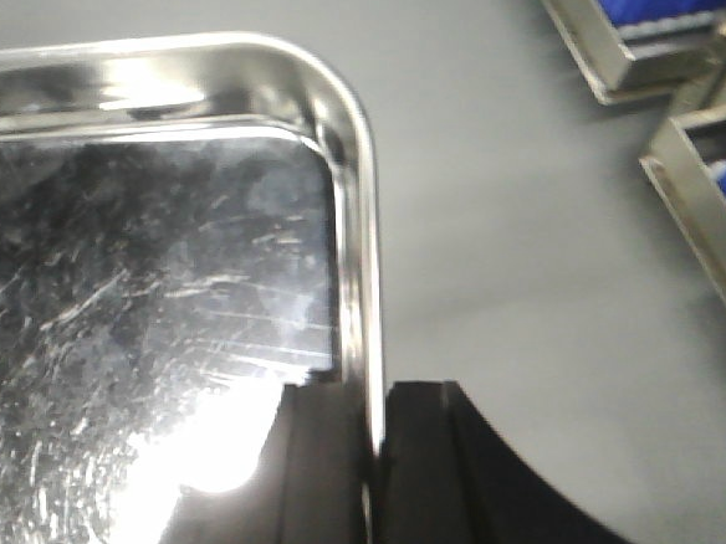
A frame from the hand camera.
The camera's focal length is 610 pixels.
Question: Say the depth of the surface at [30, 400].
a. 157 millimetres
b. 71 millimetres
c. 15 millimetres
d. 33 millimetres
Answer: a.

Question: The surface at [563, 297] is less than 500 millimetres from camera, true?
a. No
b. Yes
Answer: a.

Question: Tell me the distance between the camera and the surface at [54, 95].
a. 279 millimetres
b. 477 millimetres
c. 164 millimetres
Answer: c.

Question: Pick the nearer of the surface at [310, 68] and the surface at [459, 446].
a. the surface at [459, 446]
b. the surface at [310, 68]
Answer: a.

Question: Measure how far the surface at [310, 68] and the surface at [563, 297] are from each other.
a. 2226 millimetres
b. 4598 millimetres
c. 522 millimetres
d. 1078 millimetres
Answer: d.

